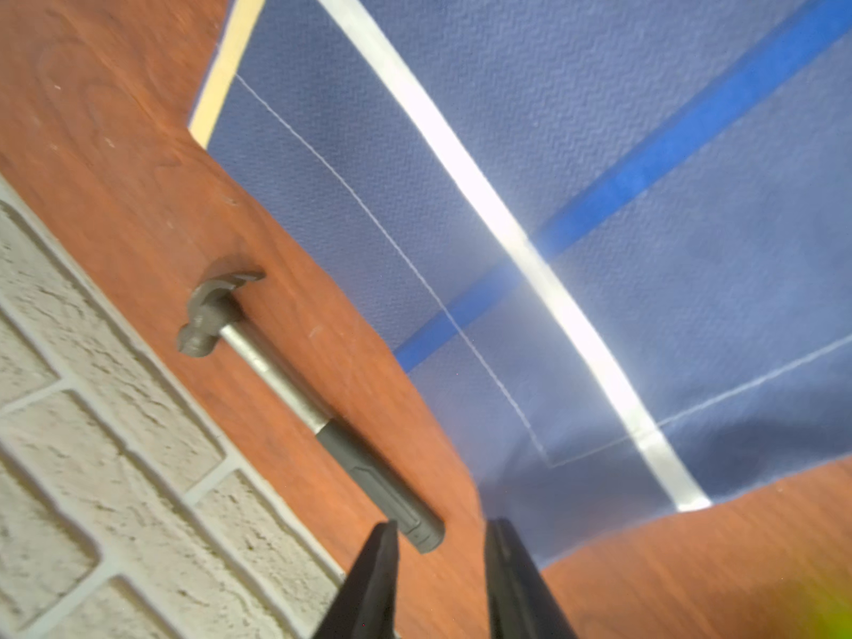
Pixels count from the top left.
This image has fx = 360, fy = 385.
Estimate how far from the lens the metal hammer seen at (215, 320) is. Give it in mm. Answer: 176
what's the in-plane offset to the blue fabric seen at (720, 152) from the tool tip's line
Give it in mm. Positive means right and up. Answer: (68, 84)
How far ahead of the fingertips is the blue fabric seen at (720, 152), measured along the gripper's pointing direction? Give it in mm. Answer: 35
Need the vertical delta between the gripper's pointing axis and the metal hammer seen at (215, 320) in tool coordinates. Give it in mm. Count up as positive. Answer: 9
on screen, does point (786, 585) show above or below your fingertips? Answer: below
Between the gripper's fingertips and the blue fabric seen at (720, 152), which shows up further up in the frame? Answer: the blue fabric seen at (720, 152)
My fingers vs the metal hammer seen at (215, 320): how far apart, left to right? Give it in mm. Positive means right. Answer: -114
